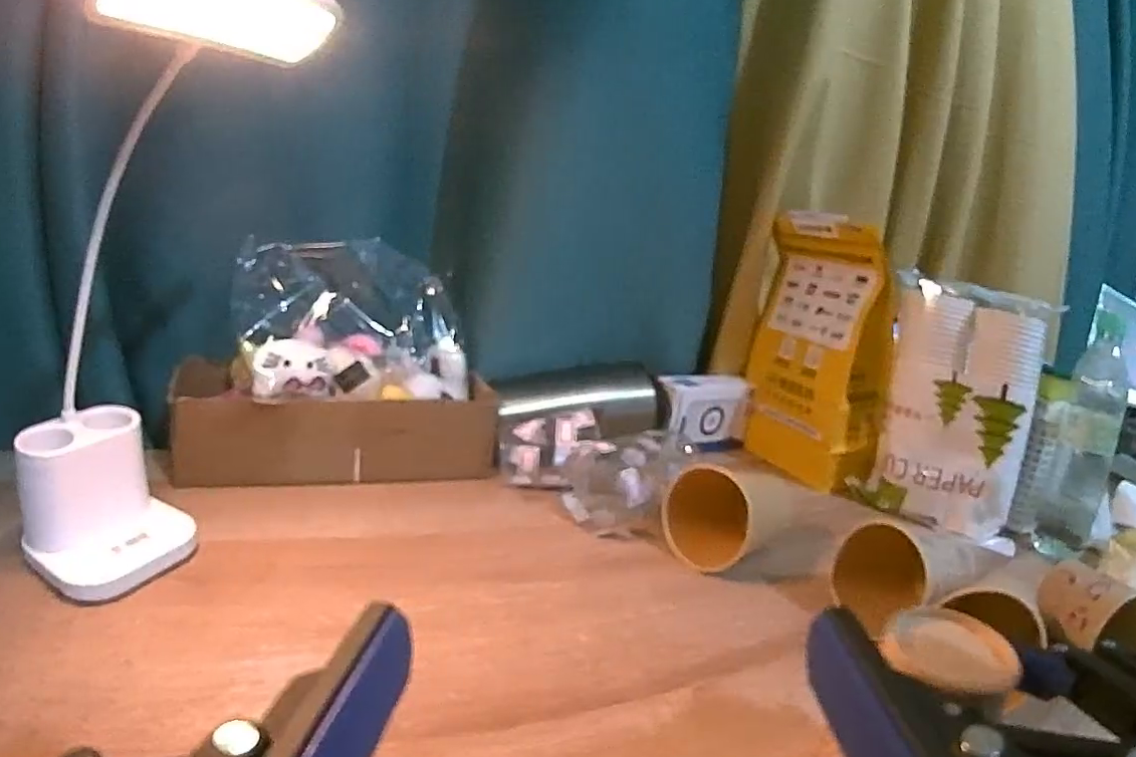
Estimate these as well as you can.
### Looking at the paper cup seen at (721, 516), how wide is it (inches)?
3.4 in

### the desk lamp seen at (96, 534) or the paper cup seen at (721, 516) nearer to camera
the desk lamp

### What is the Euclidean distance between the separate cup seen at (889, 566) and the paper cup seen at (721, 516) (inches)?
4.7 in

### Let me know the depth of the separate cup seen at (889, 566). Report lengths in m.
0.359 m

